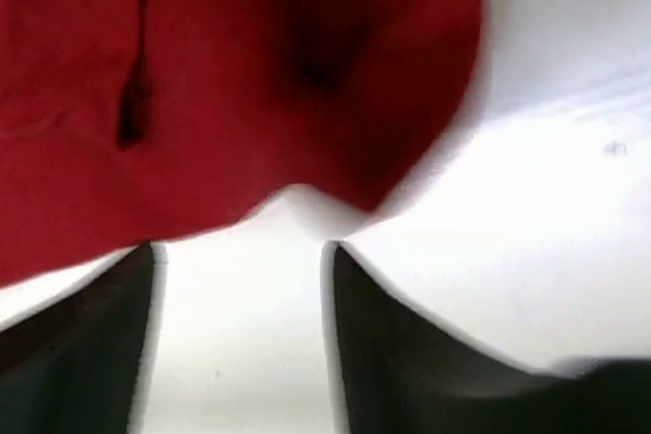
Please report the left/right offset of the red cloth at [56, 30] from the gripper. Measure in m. 0.084 m to the left.
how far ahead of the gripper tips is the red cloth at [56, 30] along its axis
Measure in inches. 5.3 in.
